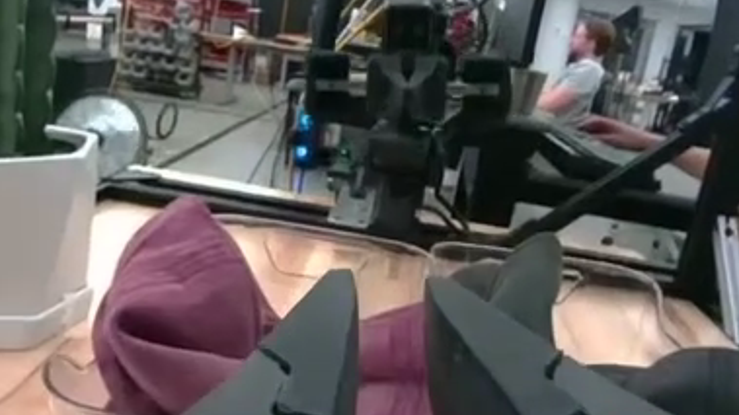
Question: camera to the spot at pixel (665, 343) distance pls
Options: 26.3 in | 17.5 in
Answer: 26.3 in

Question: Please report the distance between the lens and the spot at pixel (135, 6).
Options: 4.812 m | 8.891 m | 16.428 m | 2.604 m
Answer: 4.812 m

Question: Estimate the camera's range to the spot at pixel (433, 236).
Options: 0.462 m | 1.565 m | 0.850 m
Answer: 0.850 m

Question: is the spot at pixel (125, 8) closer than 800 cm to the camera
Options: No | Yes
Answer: Yes

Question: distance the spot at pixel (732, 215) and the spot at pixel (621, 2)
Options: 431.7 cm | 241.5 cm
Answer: 431.7 cm

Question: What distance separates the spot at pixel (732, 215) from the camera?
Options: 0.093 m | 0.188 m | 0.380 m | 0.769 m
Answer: 0.769 m

